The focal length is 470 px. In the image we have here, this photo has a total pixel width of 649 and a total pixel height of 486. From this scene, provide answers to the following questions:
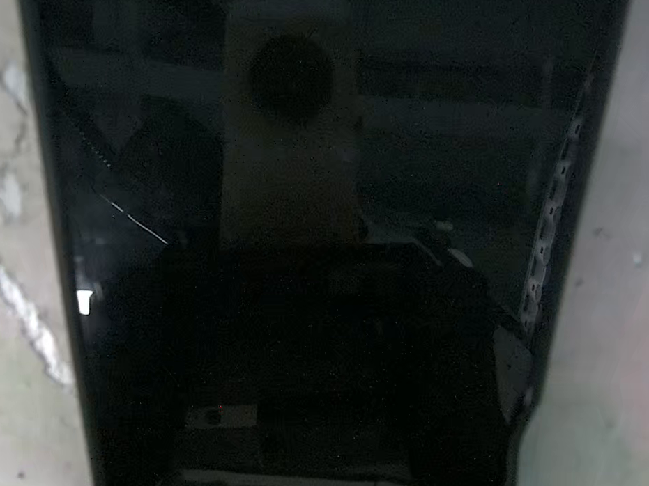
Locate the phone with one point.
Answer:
(289, 260)

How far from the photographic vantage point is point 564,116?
0.250ft

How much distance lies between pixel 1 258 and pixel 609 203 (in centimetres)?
10.2

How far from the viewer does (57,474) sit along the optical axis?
8.9 centimetres

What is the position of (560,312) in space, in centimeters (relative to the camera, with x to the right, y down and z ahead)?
(4.2, 1.2, 8.7)

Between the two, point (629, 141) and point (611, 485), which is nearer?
point (629, 141)

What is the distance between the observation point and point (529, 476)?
0.322 ft

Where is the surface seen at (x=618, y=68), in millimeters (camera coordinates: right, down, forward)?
(44, -25, 75)

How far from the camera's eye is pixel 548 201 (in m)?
0.080

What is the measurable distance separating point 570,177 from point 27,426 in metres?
0.105

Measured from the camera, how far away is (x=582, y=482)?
10.0cm

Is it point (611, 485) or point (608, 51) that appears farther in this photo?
point (611, 485)

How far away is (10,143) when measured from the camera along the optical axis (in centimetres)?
7.0

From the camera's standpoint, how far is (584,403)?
0.307 feet

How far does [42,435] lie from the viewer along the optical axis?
8.6 centimetres
